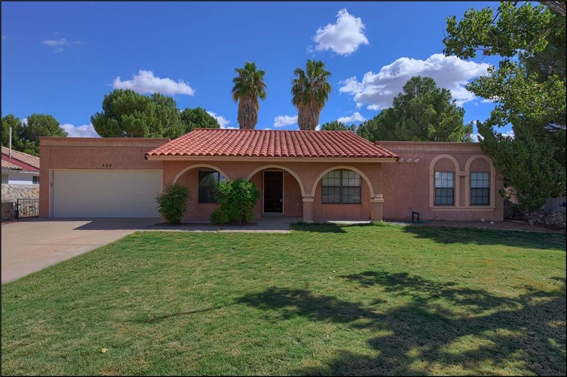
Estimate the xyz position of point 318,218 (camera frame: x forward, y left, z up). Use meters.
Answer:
(14.06, -1.65, -1.41)

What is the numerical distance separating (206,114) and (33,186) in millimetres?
18549

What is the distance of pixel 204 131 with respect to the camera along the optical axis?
1680 centimetres

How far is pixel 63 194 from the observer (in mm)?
14672

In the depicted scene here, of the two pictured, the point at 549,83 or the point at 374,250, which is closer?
the point at 549,83

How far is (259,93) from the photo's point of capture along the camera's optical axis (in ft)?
75.8

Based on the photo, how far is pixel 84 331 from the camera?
3594mm

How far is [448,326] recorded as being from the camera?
385 cm

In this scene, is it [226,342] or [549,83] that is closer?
[226,342]

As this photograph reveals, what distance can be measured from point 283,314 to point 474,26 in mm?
5675

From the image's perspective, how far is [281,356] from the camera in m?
3.12

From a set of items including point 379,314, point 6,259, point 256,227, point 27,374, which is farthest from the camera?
point 256,227

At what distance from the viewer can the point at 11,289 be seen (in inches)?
194

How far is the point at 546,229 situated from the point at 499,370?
1278 cm

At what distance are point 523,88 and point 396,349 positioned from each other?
5224 mm

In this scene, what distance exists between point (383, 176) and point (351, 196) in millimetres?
1906

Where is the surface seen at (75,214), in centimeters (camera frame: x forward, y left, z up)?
(1461, 1014, -128)

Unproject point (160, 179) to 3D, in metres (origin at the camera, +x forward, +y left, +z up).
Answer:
(14.77, 6.06, 0.45)

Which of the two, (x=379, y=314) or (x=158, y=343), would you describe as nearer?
(x=158, y=343)

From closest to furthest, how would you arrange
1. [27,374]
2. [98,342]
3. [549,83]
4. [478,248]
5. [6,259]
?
1. [27,374]
2. [98,342]
3. [549,83]
4. [6,259]
5. [478,248]

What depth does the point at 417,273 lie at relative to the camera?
618 centimetres

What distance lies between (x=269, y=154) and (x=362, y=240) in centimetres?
519

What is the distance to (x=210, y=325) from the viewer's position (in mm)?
3783
